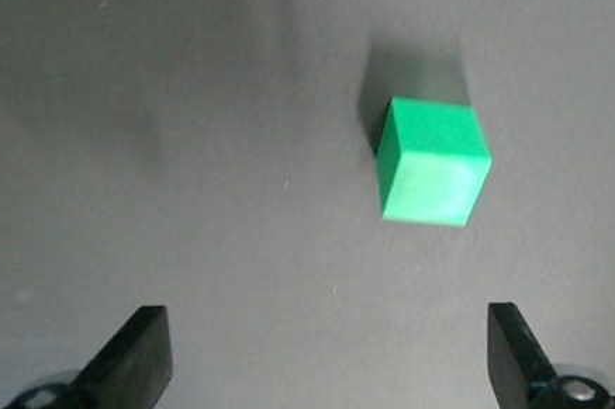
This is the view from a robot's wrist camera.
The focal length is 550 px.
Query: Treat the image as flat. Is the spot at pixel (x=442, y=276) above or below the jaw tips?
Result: In the image, the spot at pixel (x=442, y=276) is above the jaw tips.
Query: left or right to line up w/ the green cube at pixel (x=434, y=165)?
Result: Confirmed: right.
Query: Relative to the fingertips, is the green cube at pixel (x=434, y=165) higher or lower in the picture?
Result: In the picture, the green cube at pixel (x=434, y=165) appears higher than the fingertips.
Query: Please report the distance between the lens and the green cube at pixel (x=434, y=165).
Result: I'd estimate 20.2 cm.
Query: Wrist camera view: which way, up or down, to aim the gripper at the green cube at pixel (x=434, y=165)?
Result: It's up.
